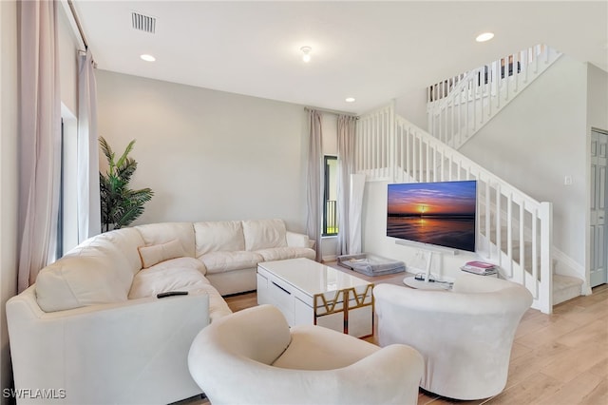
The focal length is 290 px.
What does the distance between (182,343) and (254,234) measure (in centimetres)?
261

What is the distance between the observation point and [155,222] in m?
3.95

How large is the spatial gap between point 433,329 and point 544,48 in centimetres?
438

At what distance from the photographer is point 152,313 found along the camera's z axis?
1.56 m

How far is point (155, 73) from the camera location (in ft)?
12.1

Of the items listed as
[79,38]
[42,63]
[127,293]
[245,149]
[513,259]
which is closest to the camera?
[42,63]

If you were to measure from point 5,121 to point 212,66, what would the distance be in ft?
7.81

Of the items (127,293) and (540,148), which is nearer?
(127,293)

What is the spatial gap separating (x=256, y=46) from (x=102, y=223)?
2.67 meters

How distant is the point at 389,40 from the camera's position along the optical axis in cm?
284

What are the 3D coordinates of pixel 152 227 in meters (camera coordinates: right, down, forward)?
(-1.88, 0.31, 3.54)

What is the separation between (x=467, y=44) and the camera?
2906mm

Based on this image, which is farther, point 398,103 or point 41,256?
point 398,103

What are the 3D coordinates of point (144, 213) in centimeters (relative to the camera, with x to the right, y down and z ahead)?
(-216, 15, 388)

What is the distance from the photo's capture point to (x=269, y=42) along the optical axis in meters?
2.87

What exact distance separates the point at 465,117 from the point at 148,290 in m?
5.26

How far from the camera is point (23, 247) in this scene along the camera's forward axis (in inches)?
60.2

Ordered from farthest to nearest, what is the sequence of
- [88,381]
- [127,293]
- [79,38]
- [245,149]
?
1. [245,149]
2. [79,38]
3. [127,293]
4. [88,381]

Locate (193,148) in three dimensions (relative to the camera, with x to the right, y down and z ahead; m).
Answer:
(-1.62, -0.79, 4.19)

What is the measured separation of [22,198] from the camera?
156 cm

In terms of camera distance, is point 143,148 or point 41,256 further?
point 143,148

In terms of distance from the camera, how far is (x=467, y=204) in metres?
3.22

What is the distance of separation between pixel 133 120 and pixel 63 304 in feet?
10.0
